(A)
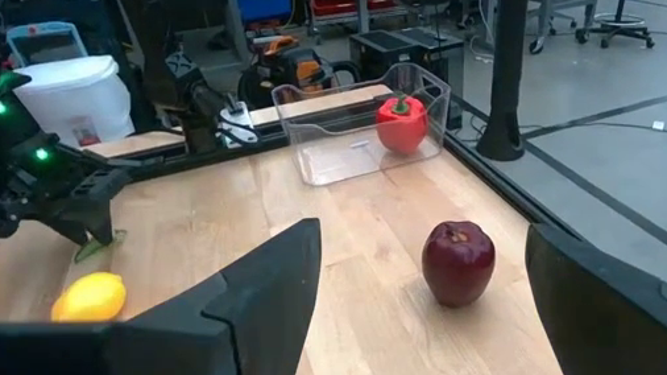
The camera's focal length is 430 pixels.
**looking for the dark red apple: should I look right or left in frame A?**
right

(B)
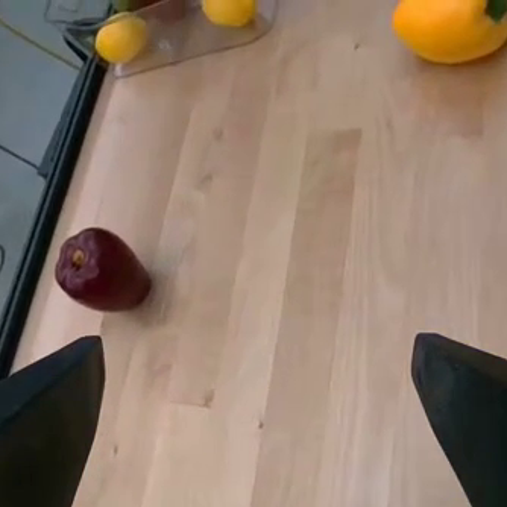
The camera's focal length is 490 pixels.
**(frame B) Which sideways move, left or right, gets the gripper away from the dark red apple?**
right

